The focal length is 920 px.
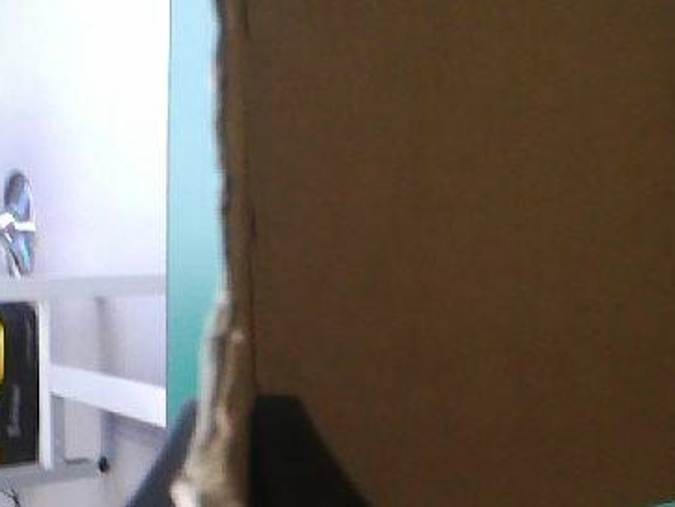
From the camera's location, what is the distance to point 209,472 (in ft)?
0.311

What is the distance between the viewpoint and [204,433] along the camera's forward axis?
0.336 feet

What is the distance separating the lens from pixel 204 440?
0.101 meters

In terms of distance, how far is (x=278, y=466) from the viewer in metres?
0.097

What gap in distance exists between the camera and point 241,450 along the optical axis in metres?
0.102

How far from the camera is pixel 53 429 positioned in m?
2.294
